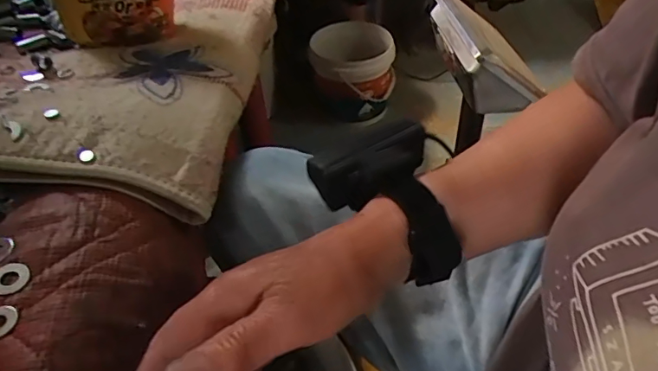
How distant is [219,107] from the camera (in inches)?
17.36

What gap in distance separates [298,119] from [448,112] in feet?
1.240

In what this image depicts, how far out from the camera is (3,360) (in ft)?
0.884

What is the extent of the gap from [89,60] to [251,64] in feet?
0.522

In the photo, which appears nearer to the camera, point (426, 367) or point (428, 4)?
point (426, 367)

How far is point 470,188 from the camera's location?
0.899 ft

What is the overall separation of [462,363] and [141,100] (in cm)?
33.1

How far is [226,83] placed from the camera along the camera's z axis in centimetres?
47.7

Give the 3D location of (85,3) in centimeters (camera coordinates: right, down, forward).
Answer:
(-24.2, -18.1, 50.4)

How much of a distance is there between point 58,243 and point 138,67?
8.42 inches

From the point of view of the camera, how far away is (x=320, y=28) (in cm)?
122.4

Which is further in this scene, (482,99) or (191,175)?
(482,99)

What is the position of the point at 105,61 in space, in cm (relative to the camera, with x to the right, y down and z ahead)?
(-22.0, -12.2, 49.7)

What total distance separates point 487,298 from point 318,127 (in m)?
0.911

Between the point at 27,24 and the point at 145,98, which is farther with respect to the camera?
the point at 27,24

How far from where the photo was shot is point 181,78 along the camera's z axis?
1.505 feet

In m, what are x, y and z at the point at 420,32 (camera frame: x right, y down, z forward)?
(0.283, -0.473, 1.525)

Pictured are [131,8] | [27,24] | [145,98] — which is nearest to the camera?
[145,98]

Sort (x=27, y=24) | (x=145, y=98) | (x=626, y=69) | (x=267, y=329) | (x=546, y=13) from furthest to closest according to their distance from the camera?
(x=546, y=13) > (x=27, y=24) > (x=145, y=98) > (x=626, y=69) > (x=267, y=329)

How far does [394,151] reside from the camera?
28.1 cm

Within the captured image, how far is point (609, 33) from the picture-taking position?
0.904ft

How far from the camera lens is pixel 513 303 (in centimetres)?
34.5

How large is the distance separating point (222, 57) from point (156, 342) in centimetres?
34.9
